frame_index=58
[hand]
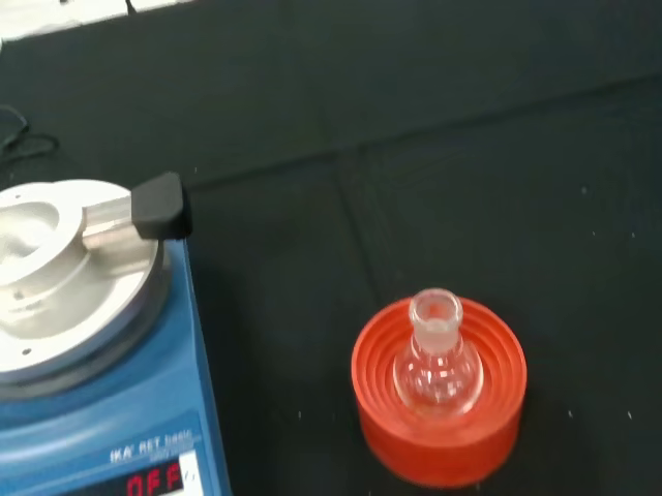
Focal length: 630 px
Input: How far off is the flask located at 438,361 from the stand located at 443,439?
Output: 3.9 cm
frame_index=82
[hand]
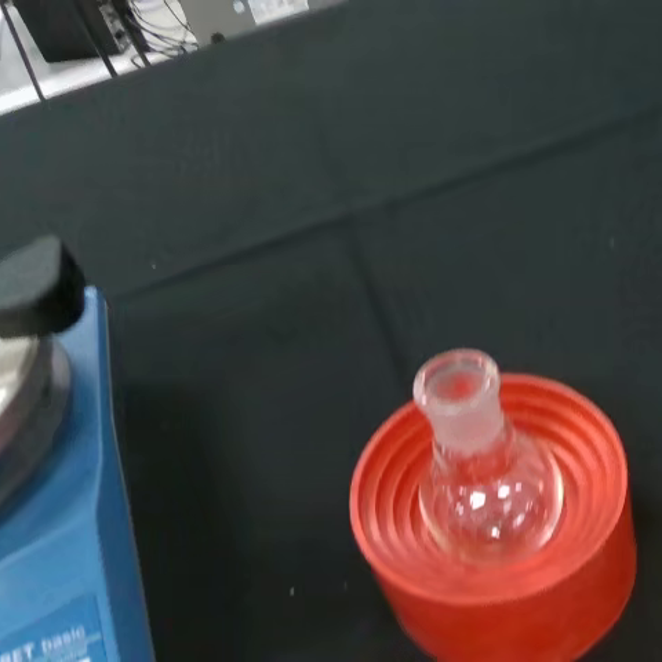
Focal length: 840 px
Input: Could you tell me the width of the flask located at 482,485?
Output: 4.1 cm
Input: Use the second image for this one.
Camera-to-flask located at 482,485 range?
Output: 27.4 cm
